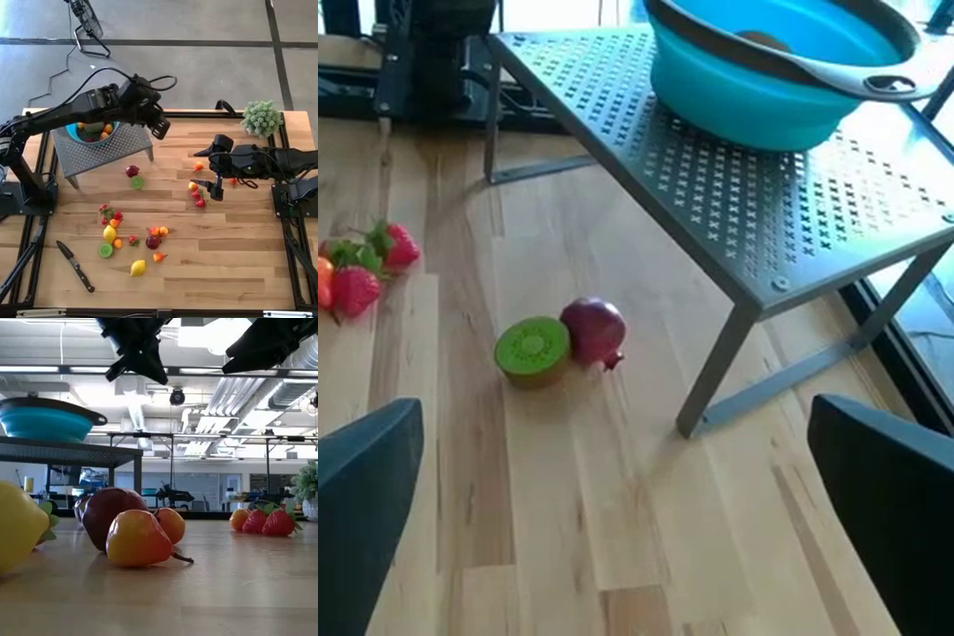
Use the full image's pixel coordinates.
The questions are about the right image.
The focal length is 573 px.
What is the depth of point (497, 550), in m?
0.32
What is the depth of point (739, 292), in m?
0.30
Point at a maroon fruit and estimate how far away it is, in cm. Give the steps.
Pixel: (597, 331)
Edge pixels: (593, 297), (593, 365)
Size in the image = 365 - 297 = 68 px
True size: about 4.7 cm
Depth = focal length * true size / size in the image = 573 * 4.7 / 68 = 39.6 cm
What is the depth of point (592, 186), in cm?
56.9
